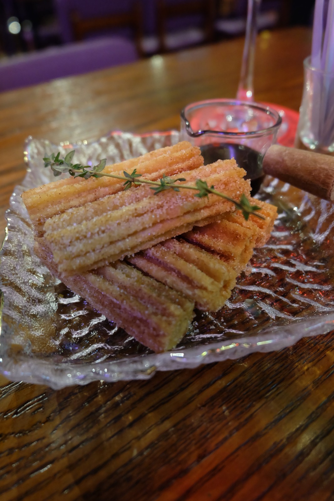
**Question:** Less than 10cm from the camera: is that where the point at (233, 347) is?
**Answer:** no

